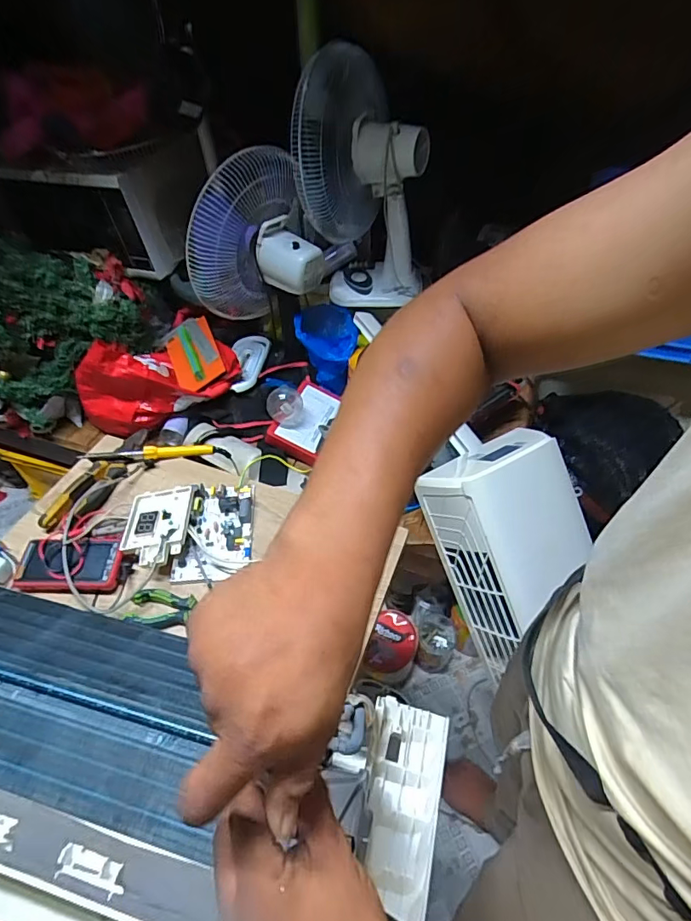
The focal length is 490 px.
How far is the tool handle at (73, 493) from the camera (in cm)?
81.7
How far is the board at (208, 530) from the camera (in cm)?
77.1
